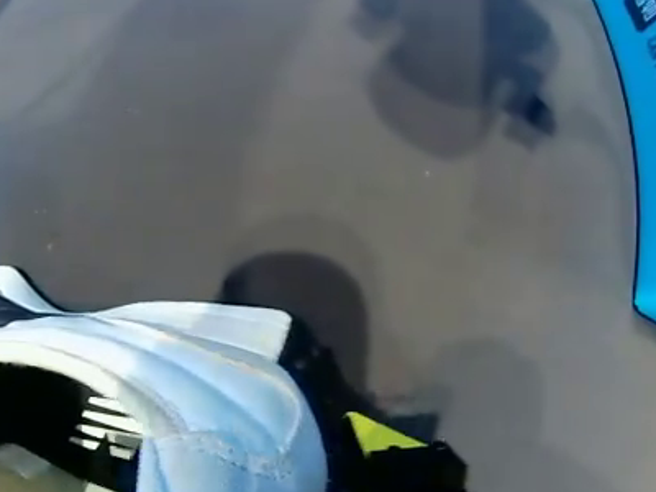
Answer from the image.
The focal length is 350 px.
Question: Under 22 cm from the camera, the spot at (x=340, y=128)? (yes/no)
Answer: yes

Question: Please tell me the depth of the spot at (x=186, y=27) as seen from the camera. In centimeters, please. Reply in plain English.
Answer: The depth of the spot at (x=186, y=27) is 16.4 cm.

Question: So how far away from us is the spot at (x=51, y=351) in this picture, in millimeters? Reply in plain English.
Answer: Seen from the camera, the spot at (x=51, y=351) lies at a depth of 60 mm.

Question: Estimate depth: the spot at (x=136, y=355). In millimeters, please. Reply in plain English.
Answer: From where the picture was taken, the spot at (x=136, y=355) is about 69 mm away.

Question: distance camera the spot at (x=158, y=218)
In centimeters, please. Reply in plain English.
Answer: Relative to the camera, the spot at (x=158, y=218) sits at a depth of 14.6 cm.

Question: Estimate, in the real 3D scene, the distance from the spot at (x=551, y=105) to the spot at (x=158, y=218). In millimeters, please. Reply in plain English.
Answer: Straight-line distance, the spot at (x=551, y=105) to the spot at (x=158, y=218): 239 mm.

